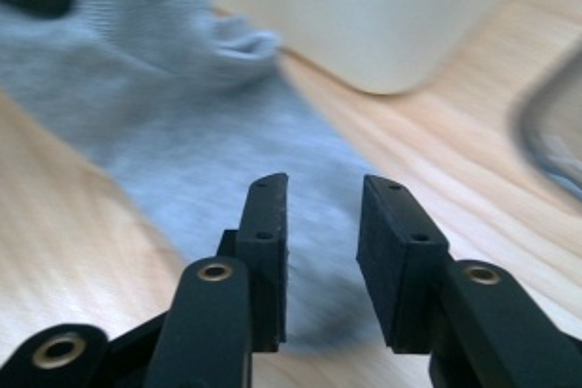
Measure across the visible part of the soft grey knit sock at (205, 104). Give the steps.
Physical size ~ 8.3 cm
Opposite edges: (124, 191), (271, 35)
Size in the image = sqrt((271 - 124)**2 + (191 - 35)**2) = 214 px
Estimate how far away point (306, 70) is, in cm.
18.5
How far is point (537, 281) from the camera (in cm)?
13.5
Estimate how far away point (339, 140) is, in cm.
16.3
